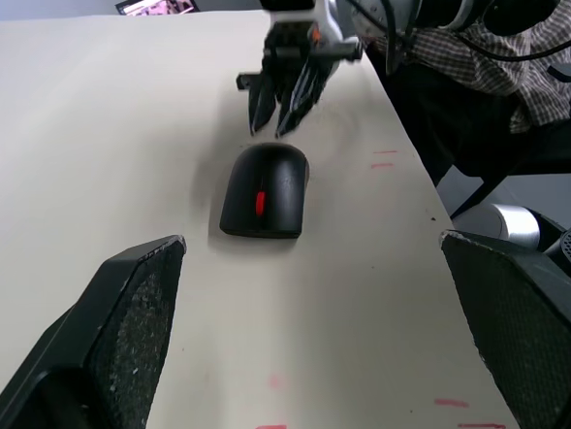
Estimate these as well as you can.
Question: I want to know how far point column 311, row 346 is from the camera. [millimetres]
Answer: 214

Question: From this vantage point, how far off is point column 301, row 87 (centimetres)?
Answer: 29.4

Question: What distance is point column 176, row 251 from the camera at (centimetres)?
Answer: 9.7

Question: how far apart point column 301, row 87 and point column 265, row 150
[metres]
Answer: 0.056

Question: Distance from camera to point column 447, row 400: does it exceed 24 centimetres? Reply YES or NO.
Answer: NO

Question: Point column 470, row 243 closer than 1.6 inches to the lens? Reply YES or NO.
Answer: NO

